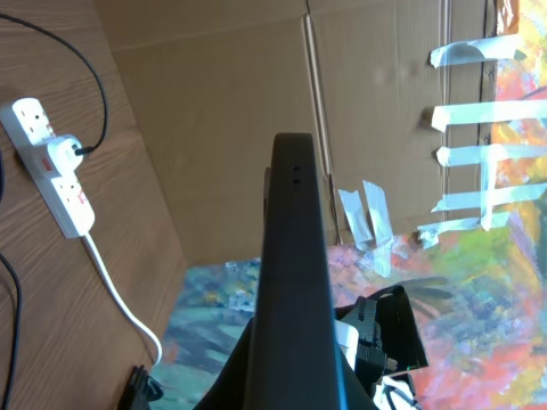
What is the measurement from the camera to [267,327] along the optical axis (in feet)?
0.224

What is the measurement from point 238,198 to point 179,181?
159 mm

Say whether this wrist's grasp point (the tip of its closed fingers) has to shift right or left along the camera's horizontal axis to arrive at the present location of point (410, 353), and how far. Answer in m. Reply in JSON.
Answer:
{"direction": "right", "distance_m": 0.096}

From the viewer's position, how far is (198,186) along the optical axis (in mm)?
984

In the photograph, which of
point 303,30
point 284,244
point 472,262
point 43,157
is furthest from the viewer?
point 472,262

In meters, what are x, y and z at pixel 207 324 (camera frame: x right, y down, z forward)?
(-0.212, 0.387, 1.217)

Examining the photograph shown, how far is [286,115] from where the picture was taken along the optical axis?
898 millimetres

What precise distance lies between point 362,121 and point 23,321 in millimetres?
766

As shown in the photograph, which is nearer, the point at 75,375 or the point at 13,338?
the point at 13,338

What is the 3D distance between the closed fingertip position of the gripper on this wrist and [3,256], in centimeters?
49.0

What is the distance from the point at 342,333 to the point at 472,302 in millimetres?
1173

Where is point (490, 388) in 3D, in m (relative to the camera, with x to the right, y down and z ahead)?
(0.810, 0.688, 1.323)

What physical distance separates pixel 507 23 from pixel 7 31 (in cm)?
94.4

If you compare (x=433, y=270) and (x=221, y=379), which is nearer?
(x=221, y=379)

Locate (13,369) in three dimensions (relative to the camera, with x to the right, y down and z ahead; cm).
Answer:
(-30.2, 19.2, 44.5)

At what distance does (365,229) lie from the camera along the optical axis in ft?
3.386

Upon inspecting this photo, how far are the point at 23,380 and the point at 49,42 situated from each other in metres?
0.511

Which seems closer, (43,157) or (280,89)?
(43,157)

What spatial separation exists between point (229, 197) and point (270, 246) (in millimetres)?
918

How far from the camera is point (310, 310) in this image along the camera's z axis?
0.071m

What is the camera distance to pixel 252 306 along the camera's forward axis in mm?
1183

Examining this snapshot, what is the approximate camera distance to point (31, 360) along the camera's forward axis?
47.4 centimetres

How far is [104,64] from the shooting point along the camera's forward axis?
0.799 meters

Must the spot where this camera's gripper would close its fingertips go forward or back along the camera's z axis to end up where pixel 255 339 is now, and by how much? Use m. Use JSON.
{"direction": "back", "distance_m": 0.028}

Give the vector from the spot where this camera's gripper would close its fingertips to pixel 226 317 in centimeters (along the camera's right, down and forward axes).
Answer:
(-15.6, 32.8, 110.8)

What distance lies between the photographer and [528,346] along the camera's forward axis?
4.045 ft

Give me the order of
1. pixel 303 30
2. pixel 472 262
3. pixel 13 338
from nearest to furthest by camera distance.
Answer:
pixel 13 338 → pixel 303 30 → pixel 472 262
